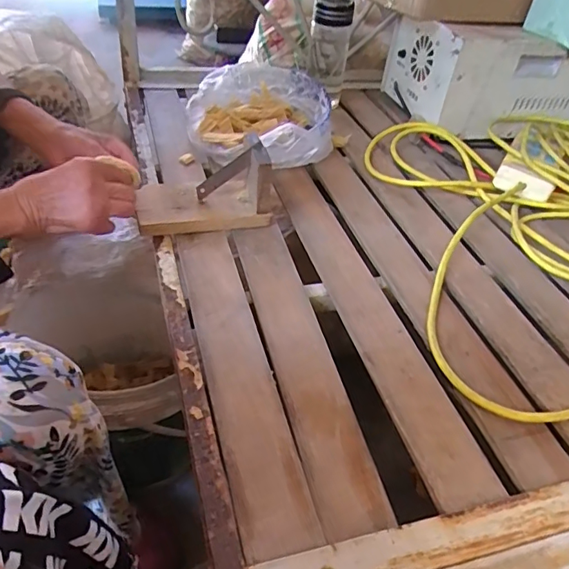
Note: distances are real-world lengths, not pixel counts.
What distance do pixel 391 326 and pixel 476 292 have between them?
0.129m

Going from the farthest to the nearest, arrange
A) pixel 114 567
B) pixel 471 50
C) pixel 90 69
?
pixel 90 69, pixel 471 50, pixel 114 567

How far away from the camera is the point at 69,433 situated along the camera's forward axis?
368 millimetres

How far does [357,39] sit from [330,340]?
0.609 metres

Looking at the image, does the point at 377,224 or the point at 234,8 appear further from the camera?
the point at 234,8

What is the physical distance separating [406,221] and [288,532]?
45.9 centimetres

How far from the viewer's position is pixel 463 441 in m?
0.444

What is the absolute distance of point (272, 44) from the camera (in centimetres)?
106.5

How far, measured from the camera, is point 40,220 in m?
0.502

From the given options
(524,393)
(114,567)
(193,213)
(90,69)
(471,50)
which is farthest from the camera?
(90,69)

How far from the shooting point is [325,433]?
1.453 feet

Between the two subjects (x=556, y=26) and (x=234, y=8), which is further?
(x=234, y=8)

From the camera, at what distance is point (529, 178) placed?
71.6 cm

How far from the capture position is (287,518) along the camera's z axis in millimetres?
376

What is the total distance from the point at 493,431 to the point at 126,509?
1.175ft

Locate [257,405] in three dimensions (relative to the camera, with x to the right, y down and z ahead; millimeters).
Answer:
(-24, 104, 441)

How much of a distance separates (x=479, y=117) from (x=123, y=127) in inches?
24.52

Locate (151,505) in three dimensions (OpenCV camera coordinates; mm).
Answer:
(-181, 302, 701)

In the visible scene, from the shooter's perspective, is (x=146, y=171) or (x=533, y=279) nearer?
(x=533, y=279)

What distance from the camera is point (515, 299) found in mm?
596

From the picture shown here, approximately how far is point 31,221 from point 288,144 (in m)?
0.384

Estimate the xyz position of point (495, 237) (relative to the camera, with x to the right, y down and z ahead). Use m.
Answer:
(0.276, -0.061, 0.672)

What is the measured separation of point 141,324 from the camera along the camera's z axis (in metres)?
0.809
